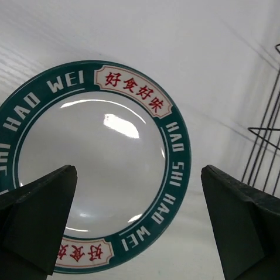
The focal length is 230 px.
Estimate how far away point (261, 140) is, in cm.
34.5
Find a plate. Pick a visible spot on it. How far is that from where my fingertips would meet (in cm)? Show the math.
Where the fingertips would meet: pixel (138, 168), depth: about 14.9 cm
Plate: pixel (84, 167), depth: about 22.3 cm
Forward = object depth - fingertip depth = 22.3 - 14.9 = 7.4 cm
Right of the fingertips: about -5.5 cm
Down from the fingertips: about 0.6 cm
Straight-line distance = sqrt(forward^2 + right^2 + down^2) = sqrt(7.4^2 + (-5.5)^2 + 0.6^2) = 9.2 cm
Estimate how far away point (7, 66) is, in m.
0.18
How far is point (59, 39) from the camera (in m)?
0.20
